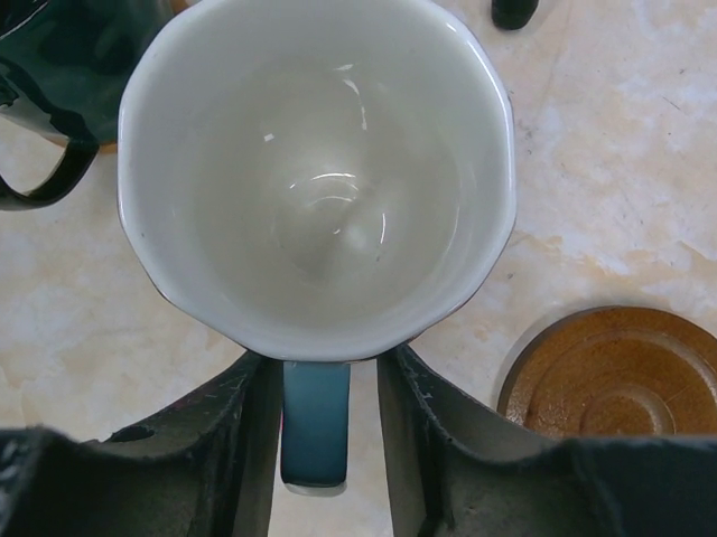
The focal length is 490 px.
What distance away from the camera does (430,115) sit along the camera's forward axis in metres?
0.117

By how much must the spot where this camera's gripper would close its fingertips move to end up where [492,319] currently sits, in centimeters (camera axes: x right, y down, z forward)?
(6.8, 0.1, 6.9)

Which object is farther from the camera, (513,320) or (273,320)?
(513,320)

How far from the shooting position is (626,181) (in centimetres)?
22.2

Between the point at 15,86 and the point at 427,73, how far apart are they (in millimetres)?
125

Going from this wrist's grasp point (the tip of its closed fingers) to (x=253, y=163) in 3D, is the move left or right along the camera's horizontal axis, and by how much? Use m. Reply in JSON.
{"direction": "left", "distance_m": 0.020}

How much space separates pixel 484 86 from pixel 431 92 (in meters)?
0.014

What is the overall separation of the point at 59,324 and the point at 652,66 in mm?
294

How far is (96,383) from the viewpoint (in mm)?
211

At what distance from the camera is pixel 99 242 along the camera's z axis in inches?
8.43

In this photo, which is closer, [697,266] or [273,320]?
[273,320]

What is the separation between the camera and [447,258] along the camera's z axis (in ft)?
0.378

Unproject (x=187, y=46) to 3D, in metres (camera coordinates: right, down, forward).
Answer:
(-0.037, -0.049, 0.105)

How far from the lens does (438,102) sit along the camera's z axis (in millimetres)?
114

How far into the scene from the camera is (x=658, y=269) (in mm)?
220

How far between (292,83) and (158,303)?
134 millimetres

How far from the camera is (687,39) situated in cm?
22.6

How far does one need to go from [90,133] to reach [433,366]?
0.561ft

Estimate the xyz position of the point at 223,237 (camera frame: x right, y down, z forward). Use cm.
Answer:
(-3.5, -0.8, 12.4)

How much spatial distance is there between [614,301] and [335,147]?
0.155 meters

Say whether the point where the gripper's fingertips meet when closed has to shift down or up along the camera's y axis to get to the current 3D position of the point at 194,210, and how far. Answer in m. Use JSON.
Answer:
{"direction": "up", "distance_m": 0.036}

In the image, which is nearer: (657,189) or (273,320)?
(273,320)

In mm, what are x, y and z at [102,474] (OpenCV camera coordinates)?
(-21, 17, 39)

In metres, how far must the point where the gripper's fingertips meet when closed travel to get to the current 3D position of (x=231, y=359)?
0.083

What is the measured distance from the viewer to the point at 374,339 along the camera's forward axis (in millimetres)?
103
